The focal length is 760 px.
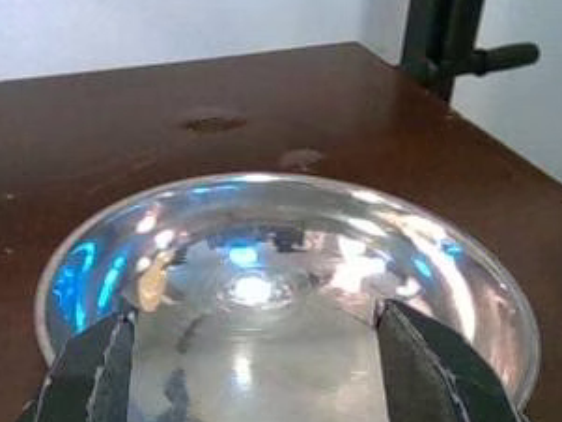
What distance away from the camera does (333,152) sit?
1.697 ft

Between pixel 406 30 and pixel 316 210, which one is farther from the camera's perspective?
pixel 406 30

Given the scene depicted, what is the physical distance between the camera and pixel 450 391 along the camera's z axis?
86mm

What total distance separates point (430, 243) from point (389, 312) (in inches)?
7.89

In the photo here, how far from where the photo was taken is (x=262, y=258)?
31.3cm

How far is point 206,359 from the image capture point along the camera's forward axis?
0.28 m

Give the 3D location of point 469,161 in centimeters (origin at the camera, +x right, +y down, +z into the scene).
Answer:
(12.0, -3.2, 50.9)

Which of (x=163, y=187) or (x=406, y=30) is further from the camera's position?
(x=406, y=30)

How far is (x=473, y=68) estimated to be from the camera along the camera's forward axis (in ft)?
3.00

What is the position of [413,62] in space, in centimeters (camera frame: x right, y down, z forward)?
(15.0, -17.2, 90.7)

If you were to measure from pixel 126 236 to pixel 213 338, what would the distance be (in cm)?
5.4

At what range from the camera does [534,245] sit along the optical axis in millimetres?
426

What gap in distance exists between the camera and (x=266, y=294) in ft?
1.01

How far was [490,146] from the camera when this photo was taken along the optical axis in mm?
529

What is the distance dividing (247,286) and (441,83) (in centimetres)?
64.5

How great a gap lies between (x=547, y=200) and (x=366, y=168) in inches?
4.28

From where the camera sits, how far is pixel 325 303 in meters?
0.30

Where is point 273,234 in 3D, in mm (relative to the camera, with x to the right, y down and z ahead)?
(-4, 9, 316)

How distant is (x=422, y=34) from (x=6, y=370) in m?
0.68

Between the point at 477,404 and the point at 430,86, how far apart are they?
841mm
